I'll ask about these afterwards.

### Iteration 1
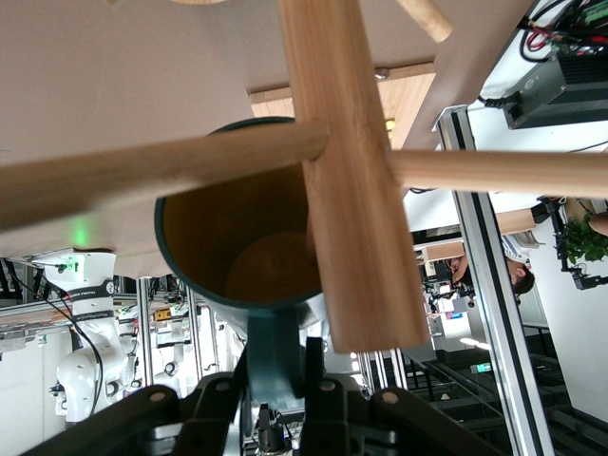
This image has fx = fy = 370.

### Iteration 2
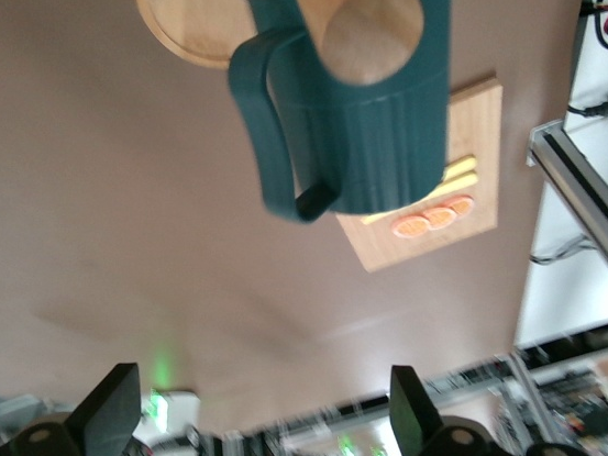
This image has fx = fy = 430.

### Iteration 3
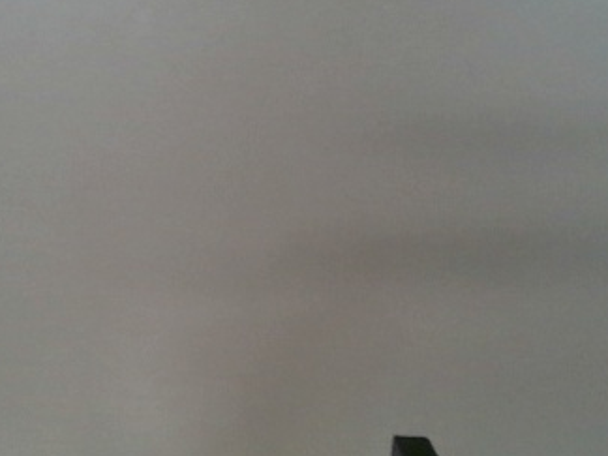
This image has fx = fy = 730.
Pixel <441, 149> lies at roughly 63 cm from the camera.
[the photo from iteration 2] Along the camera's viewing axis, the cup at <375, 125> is 15 cm out.
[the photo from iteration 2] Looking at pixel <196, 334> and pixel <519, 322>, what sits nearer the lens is pixel <196, 334>.
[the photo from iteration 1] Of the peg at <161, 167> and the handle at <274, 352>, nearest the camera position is the peg.
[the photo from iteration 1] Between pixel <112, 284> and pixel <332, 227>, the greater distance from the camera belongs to pixel <112, 284>.
